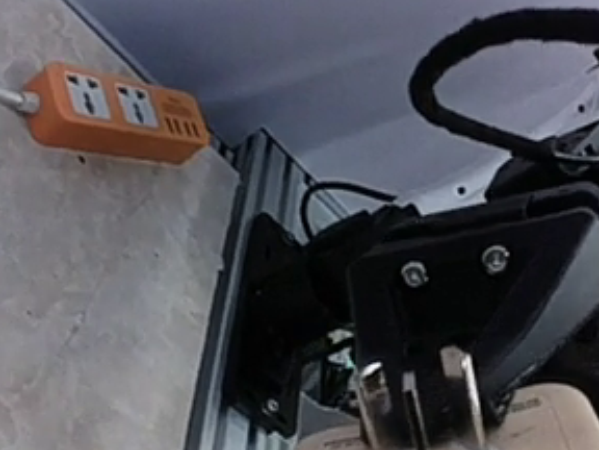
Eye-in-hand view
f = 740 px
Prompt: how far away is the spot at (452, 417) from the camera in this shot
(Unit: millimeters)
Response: 115 mm.

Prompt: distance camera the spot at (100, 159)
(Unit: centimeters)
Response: 51.5 cm.

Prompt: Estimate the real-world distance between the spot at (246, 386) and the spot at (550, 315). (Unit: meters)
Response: 0.397 m.

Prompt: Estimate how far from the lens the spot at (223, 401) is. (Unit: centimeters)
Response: 50.3 cm.

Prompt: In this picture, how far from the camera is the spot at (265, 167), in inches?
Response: 27.6 in.

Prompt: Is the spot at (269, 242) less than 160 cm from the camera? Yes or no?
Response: Yes.

